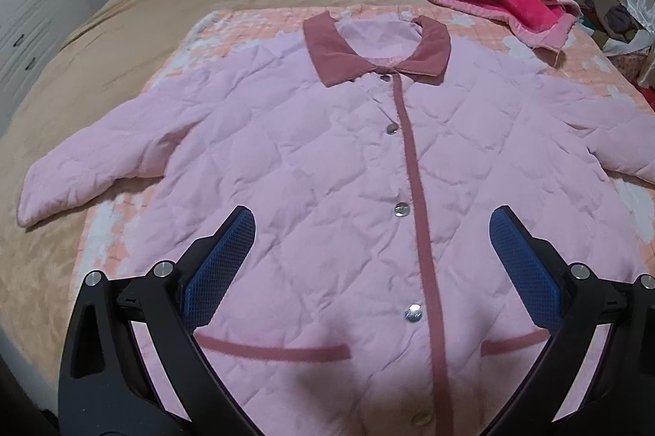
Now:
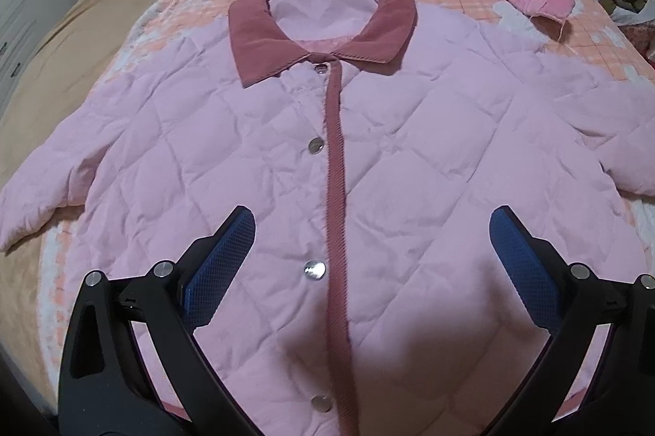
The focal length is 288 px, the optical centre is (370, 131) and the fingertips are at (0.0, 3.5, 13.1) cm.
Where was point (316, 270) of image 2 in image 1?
[403, 209]
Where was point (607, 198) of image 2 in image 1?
[593, 169]
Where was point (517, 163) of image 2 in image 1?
[528, 144]
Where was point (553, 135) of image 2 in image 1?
[551, 128]
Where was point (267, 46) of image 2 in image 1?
[341, 58]
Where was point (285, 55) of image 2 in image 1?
[357, 66]
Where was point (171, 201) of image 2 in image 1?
[270, 167]
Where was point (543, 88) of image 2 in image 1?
[542, 98]
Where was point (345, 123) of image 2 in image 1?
[410, 115]
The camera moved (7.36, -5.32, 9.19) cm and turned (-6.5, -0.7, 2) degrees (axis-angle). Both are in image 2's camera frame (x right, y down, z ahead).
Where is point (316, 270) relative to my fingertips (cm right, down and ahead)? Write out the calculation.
Match in image 1: (403, 209)
Lens distortion: too large to triangulate
Depth ≈ 17.6 cm
Right of the camera ≈ -3.7 cm
Down from the camera ≈ 9.4 cm
From the fingertips = (right, down, depth) - fingertips = (-3.7, 9.4, 17.6) - (0.0, 3.5, 13.1) = (-3.7, 5.9, 4.5) cm
Between the fingers? no
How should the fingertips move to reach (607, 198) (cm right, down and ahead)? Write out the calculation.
Match in image 1: (593, 169)
Lens distortion: too large to triangulate
Depth ≈ 18.6 cm
Right of the camera ≈ 21.0 cm
Down from the camera ≈ 6.0 cm
From the fingertips = (right, down, depth) - fingertips = (21.0, 6.0, 18.6) - (0.0, 3.5, 13.1) = (21.0, 2.5, 5.5) cm
Between the fingers? no
